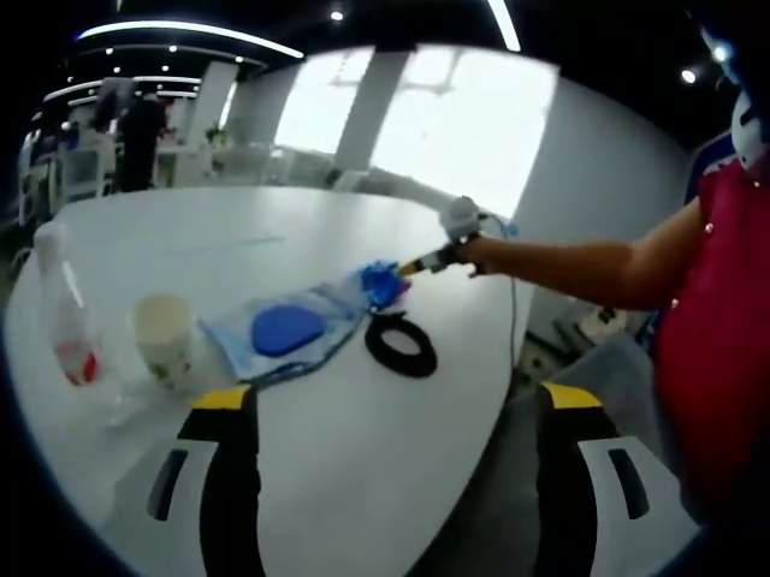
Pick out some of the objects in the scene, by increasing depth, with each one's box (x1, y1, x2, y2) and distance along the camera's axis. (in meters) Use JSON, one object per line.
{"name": "blue oval object", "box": [250, 305, 326, 357], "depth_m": 0.290}
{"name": "black tape roll", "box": [365, 313, 438, 377], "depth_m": 0.337}
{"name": "light blue cloth bag", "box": [201, 273, 368, 386], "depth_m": 0.376}
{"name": "blue oval object", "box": [360, 261, 407, 309], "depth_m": 0.460}
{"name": "white chair", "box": [332, 171, 369, 191], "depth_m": 1.513}

